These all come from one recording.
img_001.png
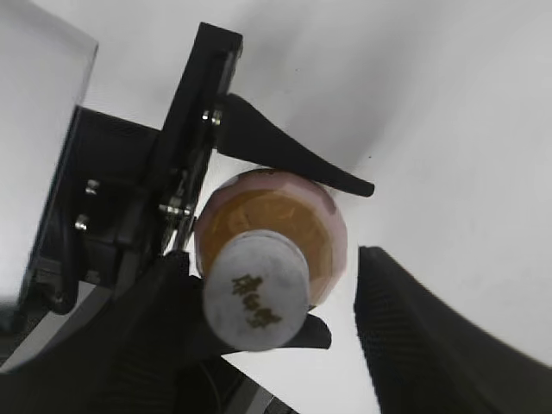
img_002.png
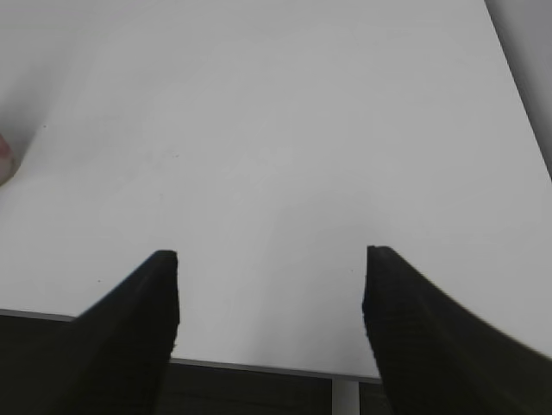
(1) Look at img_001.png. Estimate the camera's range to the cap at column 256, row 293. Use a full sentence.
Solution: The estimated depth of the cap at column 256, row 293 from the camera is 10.6 cm.
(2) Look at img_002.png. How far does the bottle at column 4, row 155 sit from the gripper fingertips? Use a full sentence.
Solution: The distance separating the bottle at column 4, row 155 from the fingertips is 40.9 cm.
